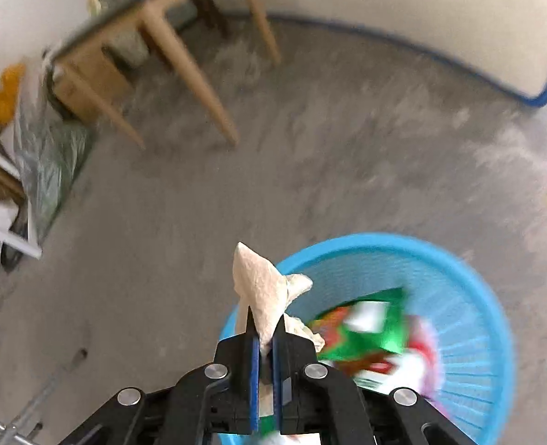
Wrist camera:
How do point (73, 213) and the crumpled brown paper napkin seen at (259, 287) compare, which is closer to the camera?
The crumpled brown paper napkin seen at (259, 287) is closest.
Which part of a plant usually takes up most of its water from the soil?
The roots take up most of a plant's water from the soil.
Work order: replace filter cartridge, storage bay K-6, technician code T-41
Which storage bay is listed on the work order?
The storage bay listed is K-6.
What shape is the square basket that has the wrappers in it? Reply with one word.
Round
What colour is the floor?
Grey
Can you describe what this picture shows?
A black gripper holds a crumpled, pale tan piece of paper or tissue over a round basket with colourful wrappers in it, with furniture legs and a plastic bag in the background.
